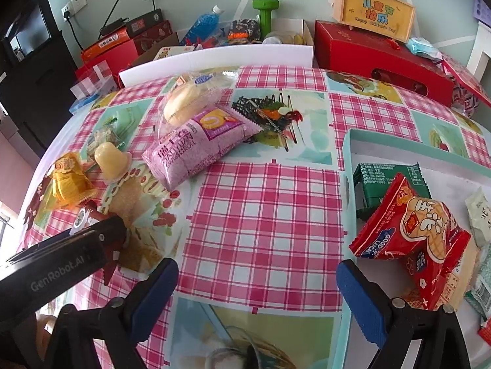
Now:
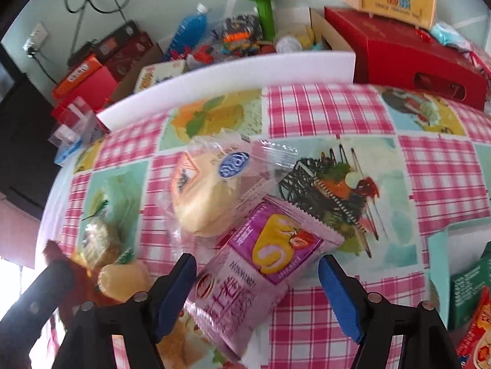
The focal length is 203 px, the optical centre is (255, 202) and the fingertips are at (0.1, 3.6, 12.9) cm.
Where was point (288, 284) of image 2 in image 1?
[220, 149]
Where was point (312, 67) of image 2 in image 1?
[281, 54]
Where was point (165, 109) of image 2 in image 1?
[172, 73]
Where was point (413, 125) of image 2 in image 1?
[346, 89]
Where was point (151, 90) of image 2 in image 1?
[164, 59]
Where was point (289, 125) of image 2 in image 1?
[250, 82]
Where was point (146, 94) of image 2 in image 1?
[159, 62]
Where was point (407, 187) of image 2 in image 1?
[328, 119]
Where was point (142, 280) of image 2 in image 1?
[125, 161]
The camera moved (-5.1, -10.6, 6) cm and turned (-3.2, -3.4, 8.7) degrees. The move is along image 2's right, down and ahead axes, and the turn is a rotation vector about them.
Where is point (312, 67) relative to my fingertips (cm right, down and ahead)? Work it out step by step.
Match in image 1: (281, 54)
Lens distortion: too large to triangulate
Depth ≈ 19.4 cm
Right of the camera ≈ 6.8 cm
Down from the camera ≈ -16.0 cm
Offset = (right, down, depth) − fingertips = (6.8, -16.0, 19.4) − (0.1, 3.6, 12.9) = (6.7, -19.6, 6.5) cm
Between the fingers? no
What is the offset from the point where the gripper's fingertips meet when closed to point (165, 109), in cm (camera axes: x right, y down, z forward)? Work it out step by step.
Match in image 1: (172, 73)
Lens distortion: too large to triangulate
Depth ≈ 24.7 cm
Right of the camera ≈ -12.8 cm
Down from the camera ≈ -13.2 cm
Offset = (right, down, depth) − fingertips = (-12.8, -13.2, 24.7) − (0.1, 3.6, 12.9) = (-12.9, -16.8, 11.8) cm
Between the fingers? no
